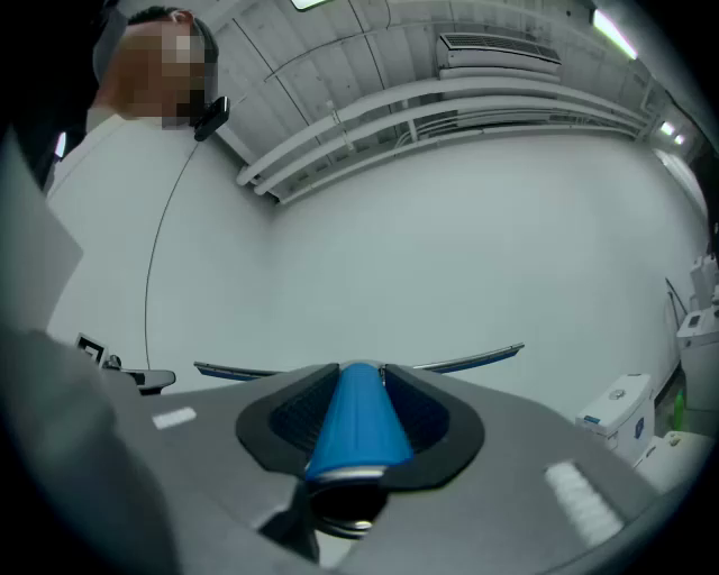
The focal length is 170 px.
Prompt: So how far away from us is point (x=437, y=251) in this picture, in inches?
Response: approximately 37.2 inches

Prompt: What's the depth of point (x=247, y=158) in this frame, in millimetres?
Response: approximately 1111 millimetres

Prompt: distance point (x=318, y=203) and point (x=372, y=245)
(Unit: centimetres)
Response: approximately 74.0 centimetres

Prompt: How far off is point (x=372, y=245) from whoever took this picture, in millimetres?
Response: approximately 1103 millimetres

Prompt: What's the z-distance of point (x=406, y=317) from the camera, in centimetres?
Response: approximately 88.2 centimetres

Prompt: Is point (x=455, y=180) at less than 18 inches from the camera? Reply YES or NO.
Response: NO

